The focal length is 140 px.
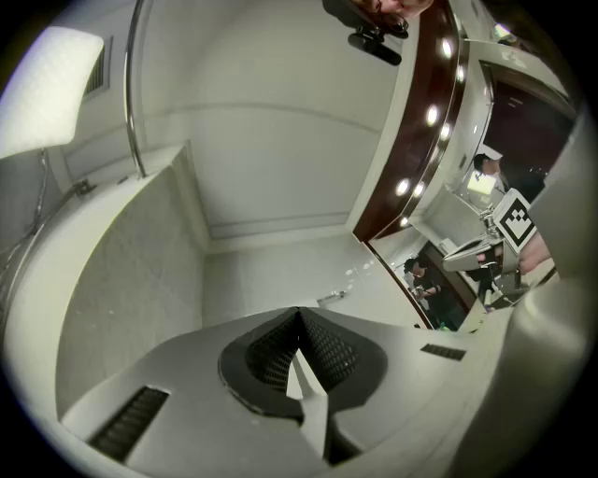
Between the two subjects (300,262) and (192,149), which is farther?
(300,262)

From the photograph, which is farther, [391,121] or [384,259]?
[384,259]

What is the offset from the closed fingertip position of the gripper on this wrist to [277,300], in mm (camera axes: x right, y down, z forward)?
(-109, 285, 567)

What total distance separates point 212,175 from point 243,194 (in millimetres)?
184

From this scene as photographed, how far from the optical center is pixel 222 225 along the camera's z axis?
2.605ft

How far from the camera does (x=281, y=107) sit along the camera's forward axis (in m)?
0.485

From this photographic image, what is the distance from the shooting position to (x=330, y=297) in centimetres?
72.4

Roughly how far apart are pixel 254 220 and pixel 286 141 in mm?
488

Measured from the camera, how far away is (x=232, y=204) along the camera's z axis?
73.0 cm

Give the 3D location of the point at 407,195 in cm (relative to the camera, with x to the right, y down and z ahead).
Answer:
(84.2, -29.3, 88.9)

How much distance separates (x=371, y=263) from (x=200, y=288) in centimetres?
109.4

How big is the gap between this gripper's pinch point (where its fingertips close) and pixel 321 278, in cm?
74.5

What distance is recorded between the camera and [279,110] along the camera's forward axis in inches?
19.36

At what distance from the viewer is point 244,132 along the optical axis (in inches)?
20.06

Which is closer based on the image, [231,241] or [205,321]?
[205,321]

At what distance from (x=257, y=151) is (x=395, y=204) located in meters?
1.003

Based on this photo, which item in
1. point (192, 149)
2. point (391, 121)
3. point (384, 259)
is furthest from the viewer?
point (384, 259)

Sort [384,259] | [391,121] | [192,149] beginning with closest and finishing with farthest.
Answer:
[192,149] < [391,121] < [384,259]

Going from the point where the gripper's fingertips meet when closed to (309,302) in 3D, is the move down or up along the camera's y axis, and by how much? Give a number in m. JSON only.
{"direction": "down", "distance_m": 0.266}

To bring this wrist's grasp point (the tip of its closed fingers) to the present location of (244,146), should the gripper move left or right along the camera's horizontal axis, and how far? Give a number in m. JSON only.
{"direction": "left", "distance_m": 0.243}

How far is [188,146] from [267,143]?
1.163ft

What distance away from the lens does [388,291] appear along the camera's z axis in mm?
781

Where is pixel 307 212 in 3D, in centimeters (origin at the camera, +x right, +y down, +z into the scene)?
(7.5, -14.9, 95.3)

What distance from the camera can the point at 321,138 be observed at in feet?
2.091

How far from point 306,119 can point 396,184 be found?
2.272 ft

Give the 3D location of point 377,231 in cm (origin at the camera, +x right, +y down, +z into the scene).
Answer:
(65.8, -2.5, 106.7)

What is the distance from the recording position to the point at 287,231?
100.3 centimetres
